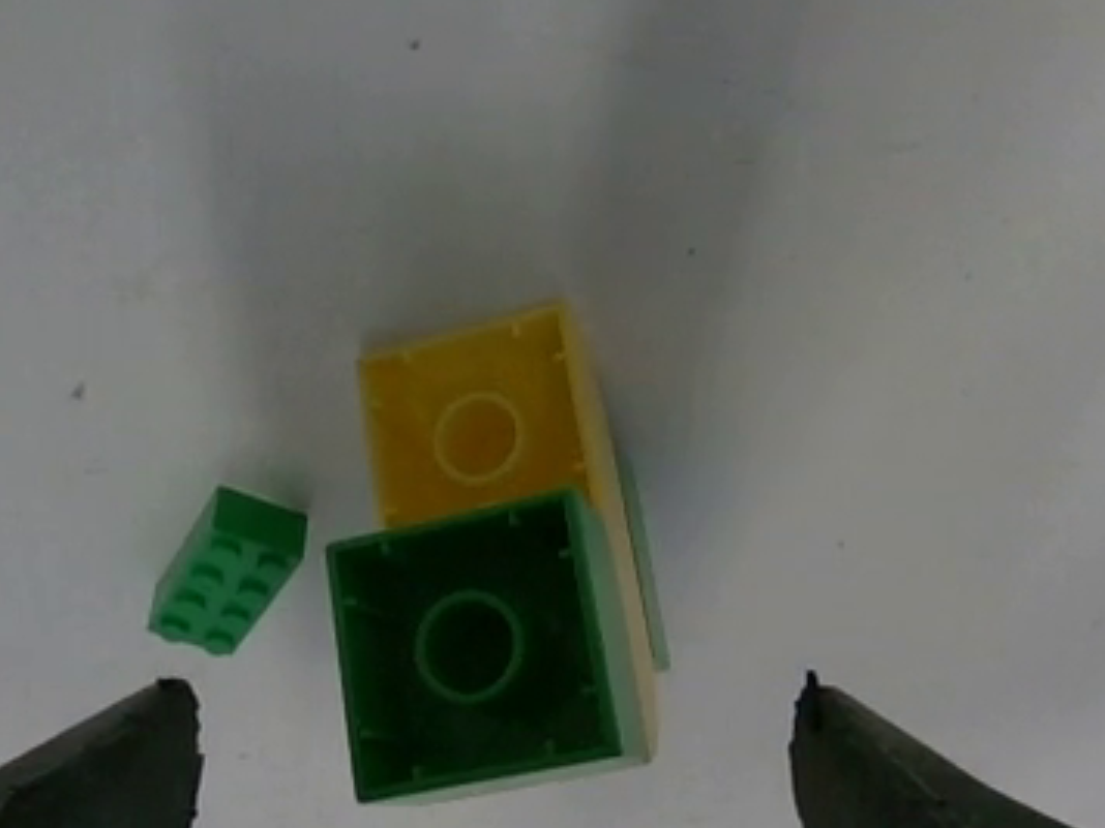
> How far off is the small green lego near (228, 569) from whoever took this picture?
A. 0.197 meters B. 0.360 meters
A.
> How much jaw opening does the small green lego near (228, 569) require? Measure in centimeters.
1.7 centimeters
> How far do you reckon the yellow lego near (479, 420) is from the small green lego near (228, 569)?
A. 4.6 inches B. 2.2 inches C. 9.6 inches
B.
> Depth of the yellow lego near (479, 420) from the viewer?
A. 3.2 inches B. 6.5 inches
B.
